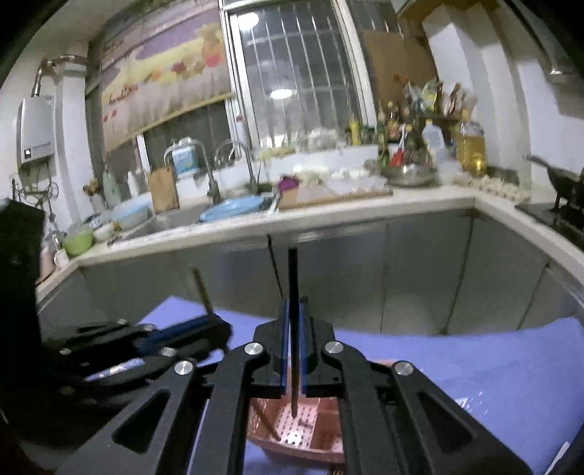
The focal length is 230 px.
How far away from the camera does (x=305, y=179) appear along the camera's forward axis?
3.251 ft

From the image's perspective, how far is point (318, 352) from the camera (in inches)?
3.13

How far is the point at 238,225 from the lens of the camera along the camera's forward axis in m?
0.668

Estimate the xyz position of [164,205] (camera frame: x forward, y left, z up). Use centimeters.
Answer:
(115.1, 76.7, 26.2)

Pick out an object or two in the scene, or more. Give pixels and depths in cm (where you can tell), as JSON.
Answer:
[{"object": "fruit-print blind", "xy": [164, 84], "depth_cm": 90.3}, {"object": "blue printed cloth", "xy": [511, 365]}, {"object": "blue dish", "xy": [234, 212], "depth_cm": 79.7}, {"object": "L-shaped pale worktop", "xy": [420, 199], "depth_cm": 62.0}, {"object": "barred window", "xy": [296, 73]}, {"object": "wooden board", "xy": [162, 194], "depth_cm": 112.9}]

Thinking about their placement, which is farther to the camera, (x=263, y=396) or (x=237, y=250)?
(x=237, y=250)

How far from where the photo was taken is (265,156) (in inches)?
41.96

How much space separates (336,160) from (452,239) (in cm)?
66.6

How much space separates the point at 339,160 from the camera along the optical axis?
1.049 m

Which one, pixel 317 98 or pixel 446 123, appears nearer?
pixel 446 123

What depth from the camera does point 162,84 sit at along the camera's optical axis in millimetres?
901

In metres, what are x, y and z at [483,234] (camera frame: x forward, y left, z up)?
(0.578, -0.659, 0.055)

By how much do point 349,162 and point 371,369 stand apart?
44.12 inches

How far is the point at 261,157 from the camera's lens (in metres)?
1.067

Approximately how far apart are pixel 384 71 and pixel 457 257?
3.388 feet

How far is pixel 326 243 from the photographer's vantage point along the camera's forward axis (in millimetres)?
686

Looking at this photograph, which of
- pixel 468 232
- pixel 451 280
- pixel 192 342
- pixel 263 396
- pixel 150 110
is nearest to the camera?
pixel 263 396

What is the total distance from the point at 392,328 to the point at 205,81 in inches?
62.07
